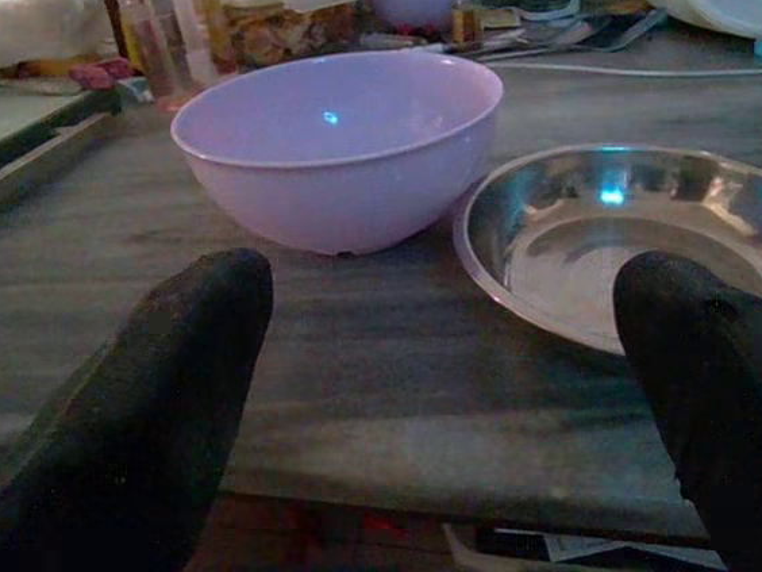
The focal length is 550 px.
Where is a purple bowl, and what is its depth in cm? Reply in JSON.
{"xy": [338, 146], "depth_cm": 31.5}
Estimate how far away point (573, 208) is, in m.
0.25
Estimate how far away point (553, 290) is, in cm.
21.9
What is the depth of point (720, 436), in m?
0.07
